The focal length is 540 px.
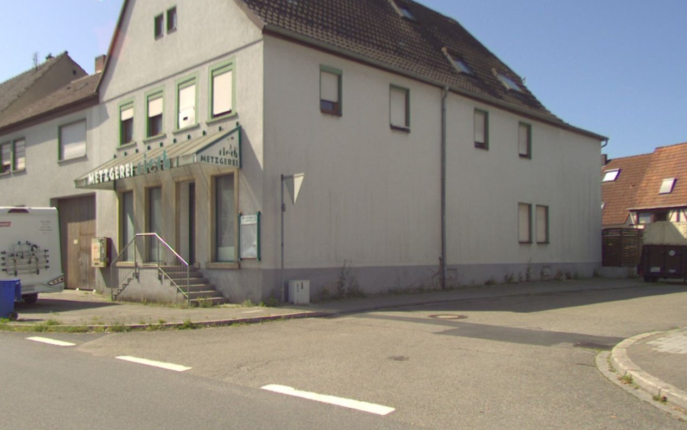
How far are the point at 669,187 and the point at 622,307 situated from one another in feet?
123

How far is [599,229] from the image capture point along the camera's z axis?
27749 millimetres

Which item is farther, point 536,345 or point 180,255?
point 180,255

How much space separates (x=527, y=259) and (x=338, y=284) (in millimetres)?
10658

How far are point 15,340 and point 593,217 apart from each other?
25.5m

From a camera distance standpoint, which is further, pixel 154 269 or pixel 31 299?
pixel 31 299

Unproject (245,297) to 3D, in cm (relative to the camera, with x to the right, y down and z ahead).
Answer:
(-256, 208, 1378)

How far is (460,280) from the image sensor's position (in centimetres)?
1943

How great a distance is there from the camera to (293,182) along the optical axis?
44.1 feet

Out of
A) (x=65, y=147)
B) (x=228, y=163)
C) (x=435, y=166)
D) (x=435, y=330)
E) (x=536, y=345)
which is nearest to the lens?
(x=536, y=345)

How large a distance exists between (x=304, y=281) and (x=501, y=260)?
391 inches

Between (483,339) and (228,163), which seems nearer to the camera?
(483,339)

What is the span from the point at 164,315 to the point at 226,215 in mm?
3911

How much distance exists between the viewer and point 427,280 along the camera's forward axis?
1817 cm

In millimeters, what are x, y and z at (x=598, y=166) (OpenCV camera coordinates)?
(12189, -2208, 28027)

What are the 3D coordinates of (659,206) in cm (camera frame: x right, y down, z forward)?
(2436, -54, 4562)

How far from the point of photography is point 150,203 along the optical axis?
56.0ft

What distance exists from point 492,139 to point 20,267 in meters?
16.7

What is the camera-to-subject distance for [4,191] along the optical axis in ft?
75.7

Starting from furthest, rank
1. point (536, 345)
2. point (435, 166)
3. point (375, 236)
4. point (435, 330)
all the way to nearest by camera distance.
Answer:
point (435, 166) → point (375, 236) → point (435, 330) → point (536, 345)

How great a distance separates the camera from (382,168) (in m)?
16.9

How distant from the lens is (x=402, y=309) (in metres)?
13.8

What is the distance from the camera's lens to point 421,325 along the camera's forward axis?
10.5m
